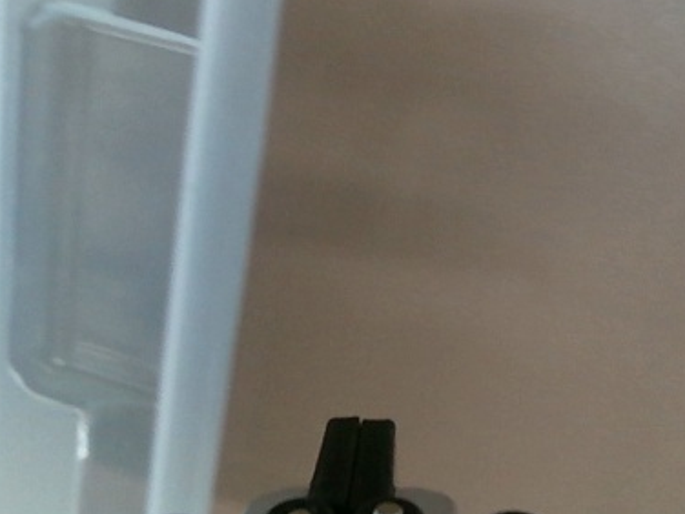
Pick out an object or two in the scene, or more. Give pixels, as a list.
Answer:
- ribbed clear lid [230, 126]

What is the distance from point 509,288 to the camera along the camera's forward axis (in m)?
0.317

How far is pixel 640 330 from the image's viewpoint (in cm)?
30.7

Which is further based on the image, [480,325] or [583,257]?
[480,325]

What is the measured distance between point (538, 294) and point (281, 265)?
122mm

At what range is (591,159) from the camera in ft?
0.942

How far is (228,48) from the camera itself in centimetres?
23.1

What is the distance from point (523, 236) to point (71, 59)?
215mm

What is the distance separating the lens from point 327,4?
295 millimetres

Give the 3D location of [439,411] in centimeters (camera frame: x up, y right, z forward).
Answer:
(-7.5, 4.8, 34.8)

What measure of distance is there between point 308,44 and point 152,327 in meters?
0.154

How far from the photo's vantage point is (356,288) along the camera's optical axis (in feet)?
1.107

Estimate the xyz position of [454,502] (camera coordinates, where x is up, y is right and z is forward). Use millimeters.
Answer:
(-124, 57, 363)

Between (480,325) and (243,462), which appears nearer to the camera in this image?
(480,325)

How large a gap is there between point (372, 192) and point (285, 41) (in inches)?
3.03

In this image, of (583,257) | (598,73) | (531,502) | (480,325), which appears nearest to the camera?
(598,73)

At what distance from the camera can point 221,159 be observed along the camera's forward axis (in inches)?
9.46

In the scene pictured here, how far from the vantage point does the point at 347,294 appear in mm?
340
